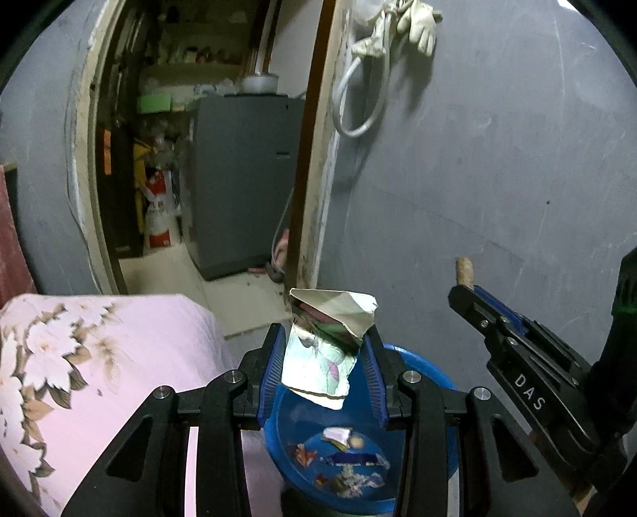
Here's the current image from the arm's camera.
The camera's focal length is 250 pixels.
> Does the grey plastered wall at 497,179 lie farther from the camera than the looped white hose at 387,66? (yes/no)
no
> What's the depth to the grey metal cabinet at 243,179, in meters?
Its depth is about 0.953 meters.
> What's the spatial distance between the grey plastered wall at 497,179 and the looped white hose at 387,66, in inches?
Around 16.6 inches.
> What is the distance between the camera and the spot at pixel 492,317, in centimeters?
I'd estimate 11.9 centimeters.
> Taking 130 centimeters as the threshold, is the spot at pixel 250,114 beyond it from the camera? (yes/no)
no
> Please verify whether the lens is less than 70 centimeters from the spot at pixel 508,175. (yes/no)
yes
